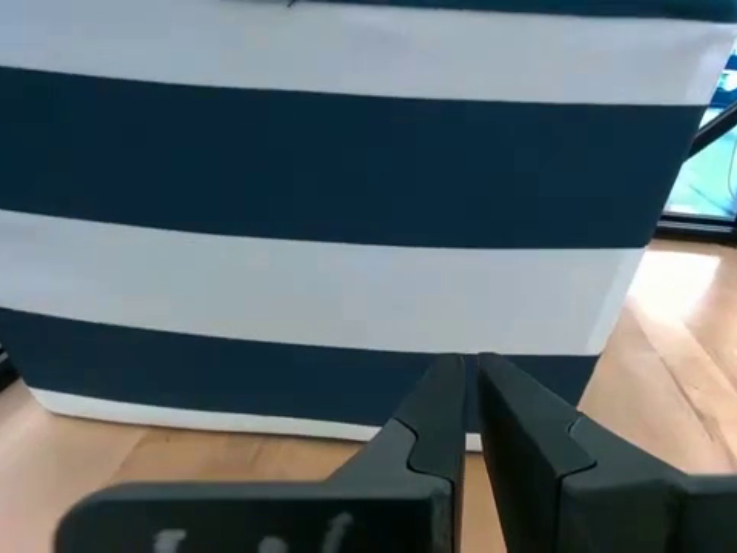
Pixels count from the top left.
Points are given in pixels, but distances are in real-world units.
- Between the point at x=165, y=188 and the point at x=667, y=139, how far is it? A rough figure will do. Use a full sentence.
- Taking depth into account, the point at x=667, y=139 and the point at x=165, y=188 are 21 cm apart.
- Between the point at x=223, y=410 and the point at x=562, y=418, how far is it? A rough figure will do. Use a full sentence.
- Taking depth into account, the point at x=562, y=418 and the point at x=223, y=410 are 27 cm apart.
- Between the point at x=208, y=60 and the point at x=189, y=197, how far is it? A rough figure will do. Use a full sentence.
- Taking depth into account, the point at x=189, y=197 and the point at x=208, y=60 are 6 cm apart.
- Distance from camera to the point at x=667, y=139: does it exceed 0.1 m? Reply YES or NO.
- YES.
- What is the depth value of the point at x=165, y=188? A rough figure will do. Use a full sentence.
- The point at x=165, y=188 appears at a camera distance of 22 cm.
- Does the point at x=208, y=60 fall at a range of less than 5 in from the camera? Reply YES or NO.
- NO.
